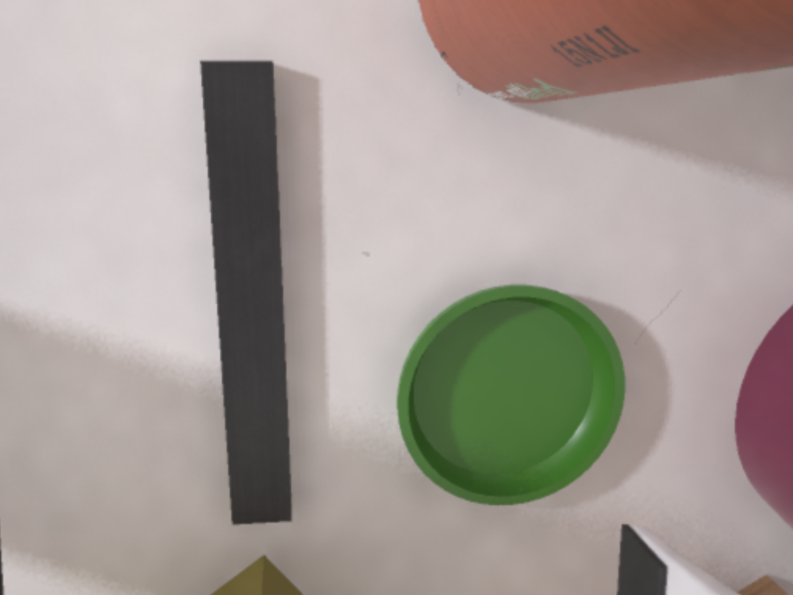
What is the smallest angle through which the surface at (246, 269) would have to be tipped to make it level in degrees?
0°.
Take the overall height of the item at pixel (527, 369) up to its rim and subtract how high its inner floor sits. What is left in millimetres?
8 millimetres.
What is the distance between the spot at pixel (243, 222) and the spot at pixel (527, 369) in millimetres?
81 millimetres.
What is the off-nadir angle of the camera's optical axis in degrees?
15°.
